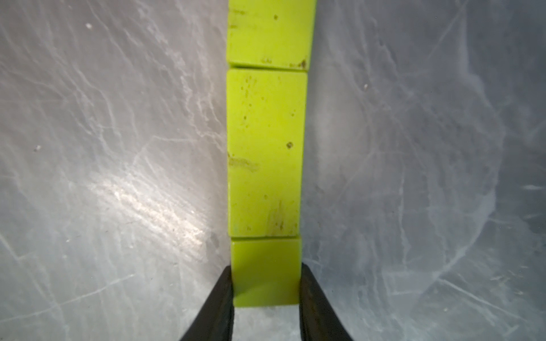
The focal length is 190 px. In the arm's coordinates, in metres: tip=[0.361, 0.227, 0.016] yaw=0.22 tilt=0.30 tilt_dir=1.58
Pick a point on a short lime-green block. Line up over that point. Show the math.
Short lime-green block: at (265, 259)
Spot straight below the gripper: (268, 275)
Gap right in the image ~ -0.002 m
Gap up in the image ~ 0.016 m
Image right, in the arm's axes = (cos(yaw), sin(yaw)) = (cos(0.22), sin(0.22)) = (0.976, 0.218)
Image up, in the arm's axes = (-sin(yaw), cos(yaw)) = (-0.218, 0.976)
Move = gap right * image right + gap up * image up = -0.002 * (0.976, 0.218) + 0.016 * (-0.218, 0.976) = (-0.005, 0.015) m
Goal = tip + move = (0.361, 0.227) + (-0.005, 0.015) = (0.356, 0.242) m
Distance to move = sqrt((-0.005)**2 + 0.015**2) = 0.016 m
Lined up before moving (within 0.02 m)? 0.016 < 0.02, so yes
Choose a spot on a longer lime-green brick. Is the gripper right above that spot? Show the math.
Longer lime-green brick: at (265, 151)
Spot straight below the gripper: (268, 275)
Gap right in the image ~ -0.002 m
Gap up in the image ~ 0.059 m
Image right, in the arm's axes = (cos(yaw), sin(yaw)) = (cos(0.22), sin(0.22)) = (0.976, 0.218)
Image up, in the arm's axes = (-sin(yaw), cos(yaw)) = (-0.218, 0.976)
Move = gap right * image right + gap up * image up = -0.002 * (0.976, 0.218) + 0.059 * (-0.218, 0.976) = (-0.015, 0.057) m
Goal = tip + move = (0.361, 0.227) + (-0.015, 0.057) = (0.346, 0.284) m
Distance to move = sqrt((-0.015)**2 + 0.057**2) = 0.059 m
Lined up (within 0.02 m)? 0.059 >= 0.02, so no
